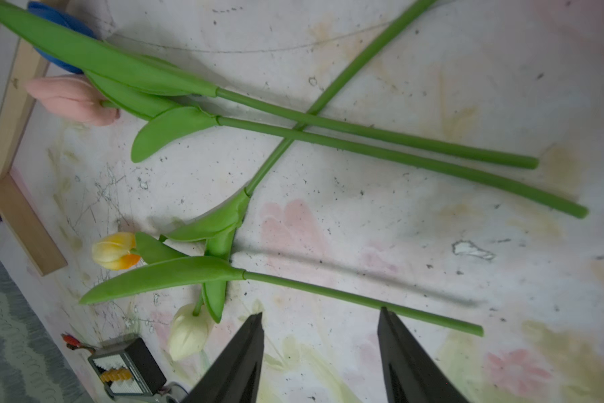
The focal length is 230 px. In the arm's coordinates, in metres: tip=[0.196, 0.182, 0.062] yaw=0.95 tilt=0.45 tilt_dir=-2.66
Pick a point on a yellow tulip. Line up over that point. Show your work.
Yellow tulip: pixel (110, 251)
Spot straight below the gripper: (353, 262)
Offset right in the image ≈ -0.212 m
Offset up in the image ≈ -0.022 m, ignoring height (the point only appears above the landing spot because of the viewpoint)
Image right, in the arm's axes = (cos(yaw), sin(yaw)) = (cos(0.95), sin(0.95)) = (0.582, 0.813)
Image up, in the arm's axes = (-sin(yaw), cos(yaw)) = (-0.813, 0.582)
Move = offset right · image right + offset up · image up = -0.212 · (0.582, 0.813) + (-0.022) · (-0.813, 0.582) = (-0.105, -0.185) m
Goal = tip + move = (0.196, 0.182) + (-0.105, -0.185) = (0.091, -0.003) m
Length of the move = √((-0.105)² + (-0.185)²) = 0.213 m
Lined up before moving (within 0.02 m)? 0.213 ≥ 0.02, so no
